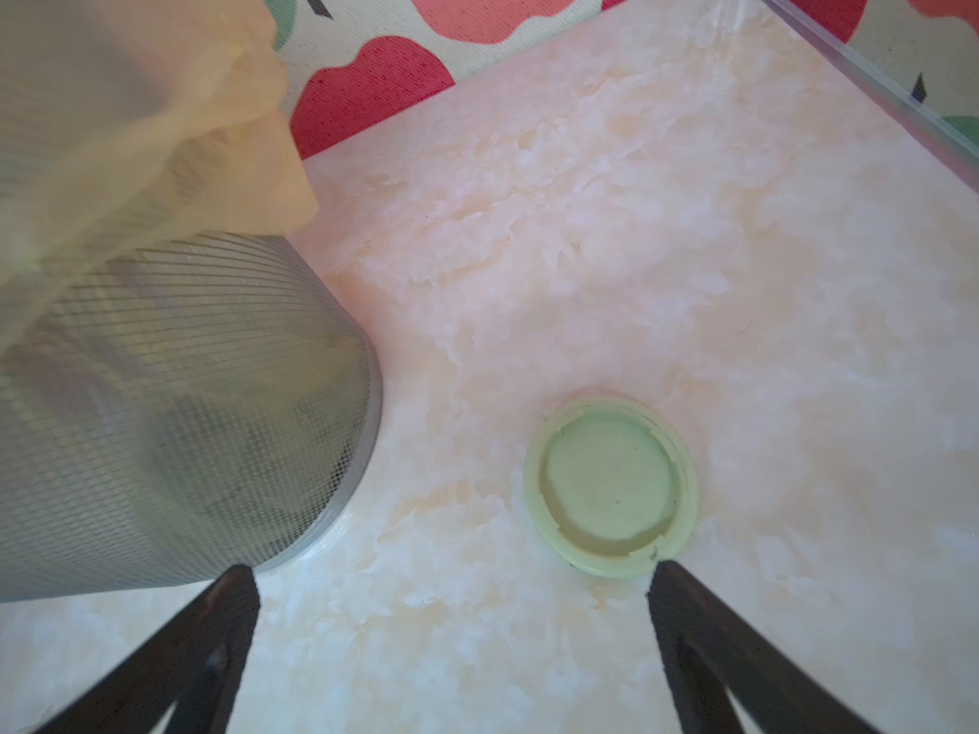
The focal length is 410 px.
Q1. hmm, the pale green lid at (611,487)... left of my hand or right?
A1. right

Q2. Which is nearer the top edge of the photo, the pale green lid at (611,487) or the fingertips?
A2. the pale green lid at (611,487)

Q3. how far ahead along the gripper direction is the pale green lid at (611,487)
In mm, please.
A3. 95

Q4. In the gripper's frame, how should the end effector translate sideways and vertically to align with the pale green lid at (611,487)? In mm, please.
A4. right by 81 / down by 60

